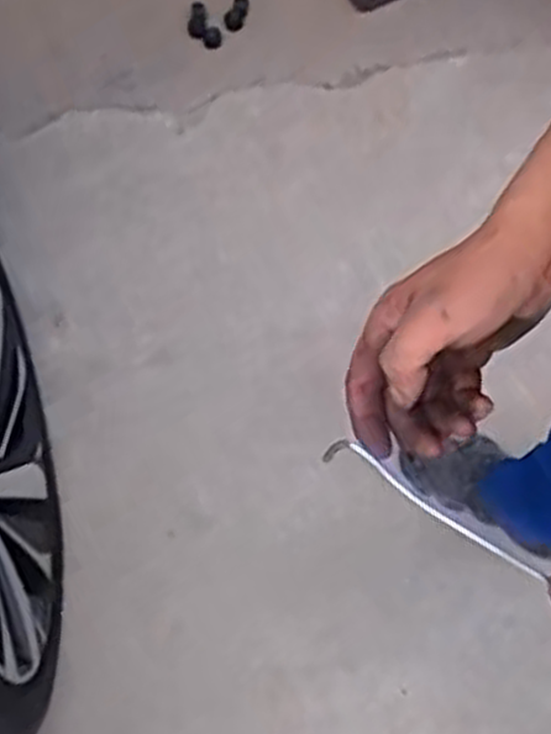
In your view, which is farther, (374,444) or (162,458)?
(162,458)

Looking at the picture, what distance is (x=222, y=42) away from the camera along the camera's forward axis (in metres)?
1.555

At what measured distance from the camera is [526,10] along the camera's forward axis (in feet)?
5.146

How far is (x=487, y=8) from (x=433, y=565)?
2.909 feet

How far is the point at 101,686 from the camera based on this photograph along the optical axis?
1.237 m

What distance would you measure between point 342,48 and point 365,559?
0.806 metres

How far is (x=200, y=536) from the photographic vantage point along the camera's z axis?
1316 mm

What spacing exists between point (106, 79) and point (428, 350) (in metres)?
1.150

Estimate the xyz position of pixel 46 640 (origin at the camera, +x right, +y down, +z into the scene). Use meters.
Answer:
(-0.269, 0.322, 1.138)

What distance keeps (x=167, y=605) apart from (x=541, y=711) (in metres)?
0.491

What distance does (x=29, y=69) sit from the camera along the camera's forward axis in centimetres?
148.8

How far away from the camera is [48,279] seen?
1.416m

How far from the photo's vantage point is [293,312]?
144.1 centimetres

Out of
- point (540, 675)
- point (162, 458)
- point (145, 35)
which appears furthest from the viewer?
point (145, 35)

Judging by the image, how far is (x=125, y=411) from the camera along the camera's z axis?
1.397m

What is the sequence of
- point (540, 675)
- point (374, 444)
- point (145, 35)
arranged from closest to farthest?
point (374, 444), point (540, 675), point (145, 35)

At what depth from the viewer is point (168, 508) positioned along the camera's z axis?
1.341 m

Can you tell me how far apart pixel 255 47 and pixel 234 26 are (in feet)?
0.166

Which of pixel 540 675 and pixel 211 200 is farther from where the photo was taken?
pixel 211 200

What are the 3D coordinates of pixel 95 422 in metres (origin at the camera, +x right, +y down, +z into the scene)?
(-0.255, 0.079, 1.390)

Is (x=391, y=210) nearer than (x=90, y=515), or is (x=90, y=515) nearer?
(x=90, y=515)

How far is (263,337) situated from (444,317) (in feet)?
3.070

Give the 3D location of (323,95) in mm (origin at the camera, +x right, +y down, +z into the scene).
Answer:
(74, -422, 1551)
